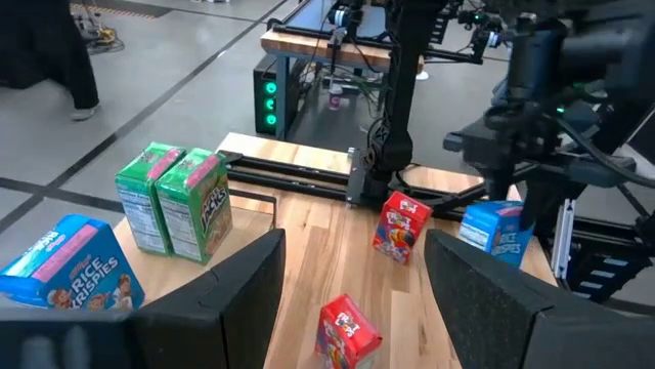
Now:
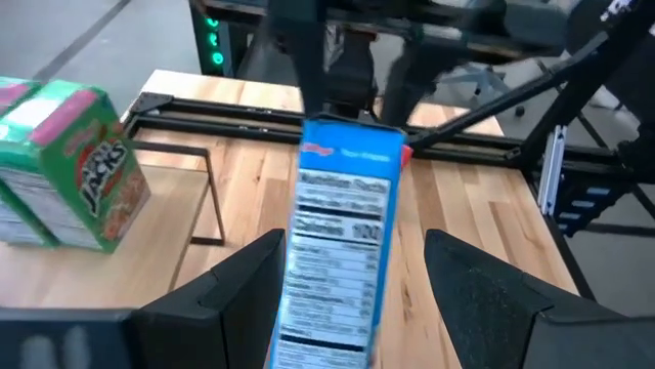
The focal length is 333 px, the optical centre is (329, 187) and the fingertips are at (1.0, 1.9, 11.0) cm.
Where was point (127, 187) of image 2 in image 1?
[222, 219]
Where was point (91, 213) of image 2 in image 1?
[202, 234]
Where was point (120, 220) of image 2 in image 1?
[214, 242]
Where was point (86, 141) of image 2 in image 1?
[208, 187]
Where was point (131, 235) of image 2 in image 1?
[218, 254]
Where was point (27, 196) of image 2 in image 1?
[170, 218]
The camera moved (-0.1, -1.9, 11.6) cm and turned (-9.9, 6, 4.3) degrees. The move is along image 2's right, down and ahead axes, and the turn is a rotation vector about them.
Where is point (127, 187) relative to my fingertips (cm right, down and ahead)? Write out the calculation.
Same point in image 1: (222, 219)
Lens distortion: small
With the camera's turn undone = (222, 219) rotated by (9.9, -6, -4.3) degrees = (183, 171)
Shift in x = 183 - 127 = 56 px
Pixels from centre = 183 - 329 = -146 px
Depth = (focal length * move right - pixels from centre * move ahead) / shift = (333 * (-0.1) - (-146) * 11.6) / 56 = (-33.3 - (-1693.6)) / 56 = 1660.3 / 56 = 29.6 cm
Right of the camera: about -18.2 cm
Down from the camera: about 0.0 cm
From the fingertips = (right, down, depth) - fingertips = (-18.2, 0.0, 29.6) - (1.0, 1.9, 11.0) = (-19.2, -1.9, 18.6) cm
If I closed now, would that point be between the fingertips? no
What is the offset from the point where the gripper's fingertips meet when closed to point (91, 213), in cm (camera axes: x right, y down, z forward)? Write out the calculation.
Same point in image 1: (202, 234)
Lens distortion: small
With the camera's turn undone = (202, 234) rotated by (9.9, -6, -4.3) degrees = (164, 188)
Shift in x = 164 - 91 = 73 px
Pixels from centre = 164 - 329 = -165 px
Depth = (focal length * move right - pixels from centre * move ahead) / shift = (333 * (-0.1) - (-165) * 11.6) / 73 = (-33.3 - (-1914)) / 73 = 1880.7 / 73 = 25.8 cm
Right of the camera: about -18.7 cm
Down from the camera: about 2.1 cm
From the fingertips = (right, down, depth) - fingertips = (-18.7, 2.1, 25.8) - (1.0, 1.9, 11.0) = (-19.7, 0.2, 14.8) cm
If I closed now, would that point be between the fingertips? no
